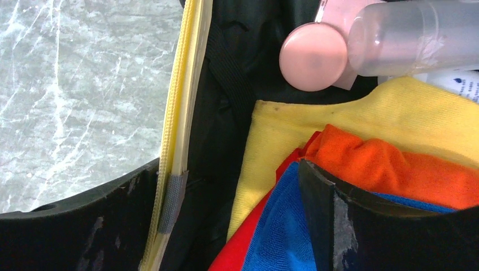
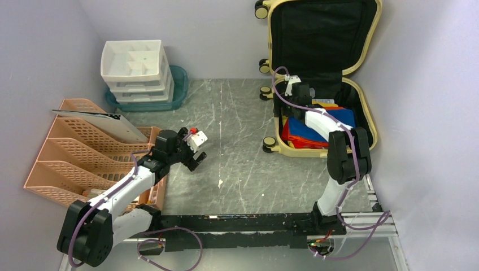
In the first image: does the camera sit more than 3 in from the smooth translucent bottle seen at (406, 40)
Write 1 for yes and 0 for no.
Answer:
1
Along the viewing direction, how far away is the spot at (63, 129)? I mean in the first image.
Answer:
9.7 in
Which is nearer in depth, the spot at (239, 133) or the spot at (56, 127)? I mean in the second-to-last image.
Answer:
the spot at (239, 133)
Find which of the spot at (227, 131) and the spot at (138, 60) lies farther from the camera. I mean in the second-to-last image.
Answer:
the spot at (138, 60)
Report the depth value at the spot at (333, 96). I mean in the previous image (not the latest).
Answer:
8.5 in
